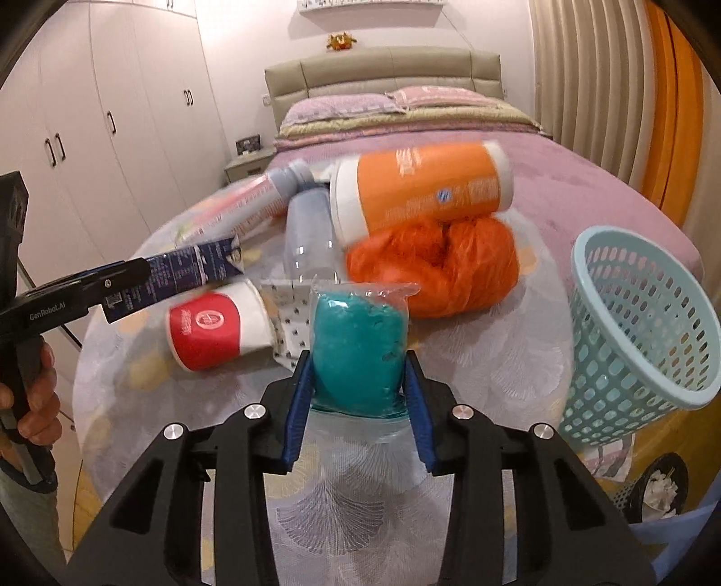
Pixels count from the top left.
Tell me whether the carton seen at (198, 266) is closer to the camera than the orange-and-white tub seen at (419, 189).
nope
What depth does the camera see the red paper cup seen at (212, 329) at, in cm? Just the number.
15.9
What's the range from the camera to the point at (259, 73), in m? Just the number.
1.637
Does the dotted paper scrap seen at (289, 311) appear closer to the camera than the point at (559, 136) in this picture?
yep
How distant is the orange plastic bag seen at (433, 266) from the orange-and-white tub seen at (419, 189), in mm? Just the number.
48
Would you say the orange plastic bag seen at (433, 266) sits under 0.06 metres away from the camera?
nope
